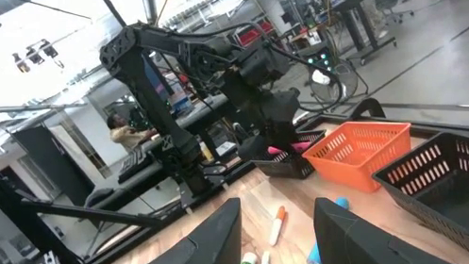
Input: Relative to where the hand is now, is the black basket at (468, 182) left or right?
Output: right
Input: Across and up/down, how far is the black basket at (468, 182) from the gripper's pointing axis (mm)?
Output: 248 millimetres to the right / 101 millimetres down
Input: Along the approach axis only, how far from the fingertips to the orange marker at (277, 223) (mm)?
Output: approx. 322 millimetres
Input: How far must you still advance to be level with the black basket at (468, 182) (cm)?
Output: approx. 22.8 centimetres
